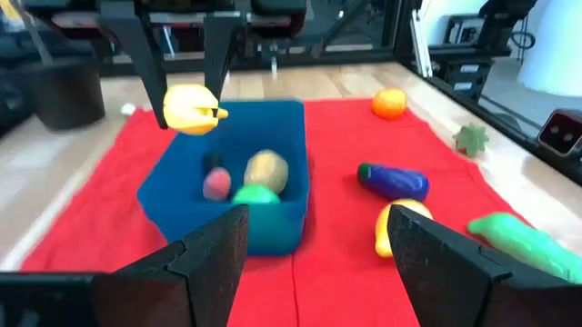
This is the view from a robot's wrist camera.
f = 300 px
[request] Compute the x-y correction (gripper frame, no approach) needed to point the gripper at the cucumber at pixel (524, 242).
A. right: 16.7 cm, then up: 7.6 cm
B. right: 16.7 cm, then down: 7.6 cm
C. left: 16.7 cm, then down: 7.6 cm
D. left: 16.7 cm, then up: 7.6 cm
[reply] B
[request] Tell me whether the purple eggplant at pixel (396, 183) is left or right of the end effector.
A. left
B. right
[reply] B
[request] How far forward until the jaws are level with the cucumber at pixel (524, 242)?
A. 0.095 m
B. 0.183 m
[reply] A
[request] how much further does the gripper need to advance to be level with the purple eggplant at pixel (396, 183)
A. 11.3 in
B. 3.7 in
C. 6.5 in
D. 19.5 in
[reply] C
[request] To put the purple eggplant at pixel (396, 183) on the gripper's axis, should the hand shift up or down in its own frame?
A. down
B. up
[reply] A
